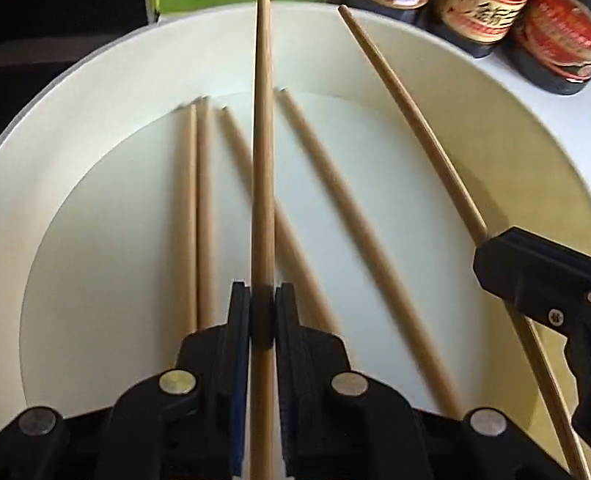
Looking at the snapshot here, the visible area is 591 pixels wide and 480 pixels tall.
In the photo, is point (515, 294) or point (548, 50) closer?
point (515, 294)

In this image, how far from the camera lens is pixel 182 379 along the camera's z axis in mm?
82

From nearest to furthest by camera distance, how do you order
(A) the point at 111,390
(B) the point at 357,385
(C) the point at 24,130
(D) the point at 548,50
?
(B) the point at 357,385 → (C) the point at 24,130 → (A) the point at 111,390 → (D) the point at 548,50

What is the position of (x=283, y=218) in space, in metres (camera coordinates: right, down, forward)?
(-0.006, -0.010, 0.216)

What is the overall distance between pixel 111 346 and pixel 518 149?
22.0 cm

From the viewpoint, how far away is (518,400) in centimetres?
20.3

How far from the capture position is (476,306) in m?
0.218

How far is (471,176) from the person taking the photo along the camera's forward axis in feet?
0.799

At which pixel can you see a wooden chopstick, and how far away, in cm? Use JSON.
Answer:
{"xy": [264, 146], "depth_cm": 14.2}

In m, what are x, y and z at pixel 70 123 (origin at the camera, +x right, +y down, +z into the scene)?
(-0.101, -0.051, 0.179)

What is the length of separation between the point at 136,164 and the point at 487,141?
0.610 ft

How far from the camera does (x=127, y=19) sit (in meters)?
0.250

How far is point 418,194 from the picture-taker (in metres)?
0.235

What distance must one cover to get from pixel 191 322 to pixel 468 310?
13.6 cm

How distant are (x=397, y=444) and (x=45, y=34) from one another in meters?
0.308

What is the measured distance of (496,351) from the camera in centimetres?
21.1

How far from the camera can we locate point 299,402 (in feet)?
0.265

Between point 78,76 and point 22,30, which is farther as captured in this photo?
point 22,30
